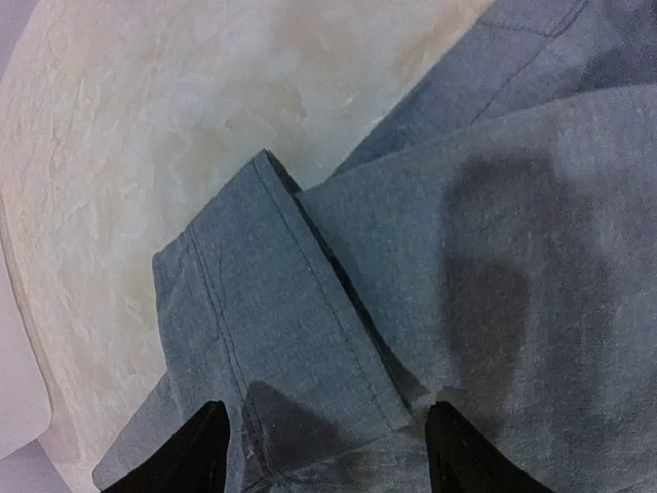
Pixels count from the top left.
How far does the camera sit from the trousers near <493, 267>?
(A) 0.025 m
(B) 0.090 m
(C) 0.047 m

(B) 0.090 m

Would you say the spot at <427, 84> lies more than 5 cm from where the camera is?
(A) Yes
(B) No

(A) Yes

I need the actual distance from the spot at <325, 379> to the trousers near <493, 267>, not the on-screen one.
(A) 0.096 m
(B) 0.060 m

(B) 0.060 m

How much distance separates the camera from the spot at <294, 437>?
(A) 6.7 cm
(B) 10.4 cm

(B) 10.4 cm

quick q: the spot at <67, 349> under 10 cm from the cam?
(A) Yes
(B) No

(B) No

